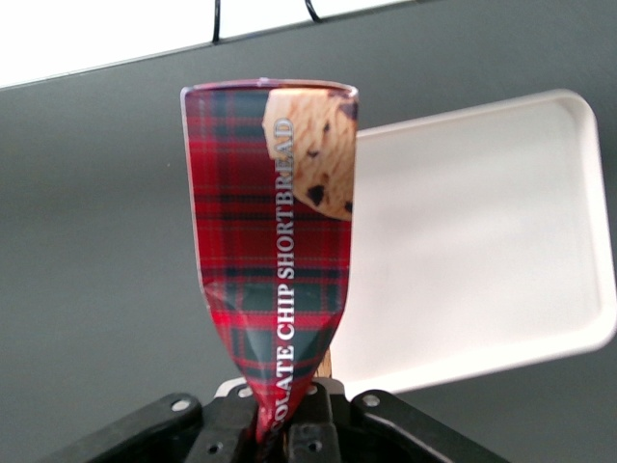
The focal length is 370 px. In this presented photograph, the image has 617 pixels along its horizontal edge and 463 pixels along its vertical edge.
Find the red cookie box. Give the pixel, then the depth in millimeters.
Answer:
(276, 259), 107 millimeters

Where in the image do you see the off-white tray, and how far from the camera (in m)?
(481, 242), 0.387 m

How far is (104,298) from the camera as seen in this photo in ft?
1.253

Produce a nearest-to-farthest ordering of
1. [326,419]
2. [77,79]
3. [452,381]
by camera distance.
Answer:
[326,419] < [77,79] < [452,381]

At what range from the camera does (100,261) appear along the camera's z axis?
0.378 m

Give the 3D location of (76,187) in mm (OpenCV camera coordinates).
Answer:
(-233, -49, 369)

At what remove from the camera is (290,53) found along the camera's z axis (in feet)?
1.182

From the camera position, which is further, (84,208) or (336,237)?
(84,208)

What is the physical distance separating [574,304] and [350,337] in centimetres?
24.3

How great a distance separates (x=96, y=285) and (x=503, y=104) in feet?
1.476

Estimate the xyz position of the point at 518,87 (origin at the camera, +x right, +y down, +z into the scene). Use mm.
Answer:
(207, -149, 371)

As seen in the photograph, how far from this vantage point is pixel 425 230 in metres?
0.385

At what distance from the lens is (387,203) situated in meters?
0.381

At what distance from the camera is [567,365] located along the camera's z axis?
0.407 m

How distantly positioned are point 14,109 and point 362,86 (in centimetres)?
33.7

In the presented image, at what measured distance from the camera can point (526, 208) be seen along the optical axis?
0.385 m

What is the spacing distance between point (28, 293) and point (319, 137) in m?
0.413

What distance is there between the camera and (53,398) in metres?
0.392

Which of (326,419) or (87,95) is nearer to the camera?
(326,419)
